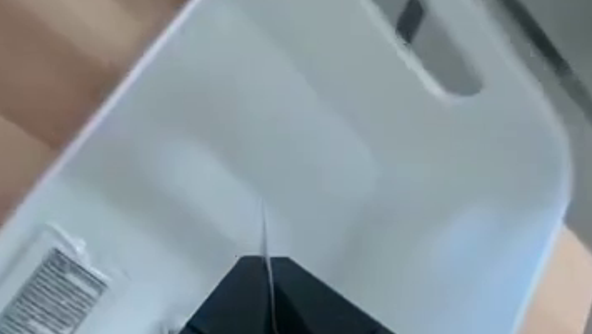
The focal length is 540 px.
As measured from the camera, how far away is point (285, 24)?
209 mm

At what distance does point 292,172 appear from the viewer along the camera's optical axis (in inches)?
8.80

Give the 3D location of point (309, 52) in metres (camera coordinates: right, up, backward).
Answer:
(0.004, 0.044, -0.215)

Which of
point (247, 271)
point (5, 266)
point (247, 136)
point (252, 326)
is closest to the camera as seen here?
point (252, 326)

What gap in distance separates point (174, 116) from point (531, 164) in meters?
0.126

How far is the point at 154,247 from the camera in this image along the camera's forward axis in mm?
188

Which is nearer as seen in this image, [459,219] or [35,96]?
[35,96]

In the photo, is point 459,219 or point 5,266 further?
point 459,219

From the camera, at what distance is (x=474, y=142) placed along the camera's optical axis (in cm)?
20.8

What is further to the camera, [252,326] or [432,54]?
[432,54]

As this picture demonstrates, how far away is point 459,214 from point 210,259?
0.096m

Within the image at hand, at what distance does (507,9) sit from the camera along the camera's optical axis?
1.695 m

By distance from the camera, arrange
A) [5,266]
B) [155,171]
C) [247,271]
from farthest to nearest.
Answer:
[155,171] → [5,266] → [247,271]

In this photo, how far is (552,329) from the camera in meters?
0.318

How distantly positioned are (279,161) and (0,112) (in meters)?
0.106

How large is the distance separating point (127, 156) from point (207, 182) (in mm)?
33

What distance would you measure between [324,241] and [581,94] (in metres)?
1.923

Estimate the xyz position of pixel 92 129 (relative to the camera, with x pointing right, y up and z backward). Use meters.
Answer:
(-0.069, 0.013, -0.176)

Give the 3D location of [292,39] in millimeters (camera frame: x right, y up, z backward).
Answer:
(-2, 49, -213)

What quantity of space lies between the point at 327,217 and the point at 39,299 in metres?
0.120

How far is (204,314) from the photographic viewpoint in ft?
0.250

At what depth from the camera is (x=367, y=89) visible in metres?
0.215

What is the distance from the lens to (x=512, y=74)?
0.181 m
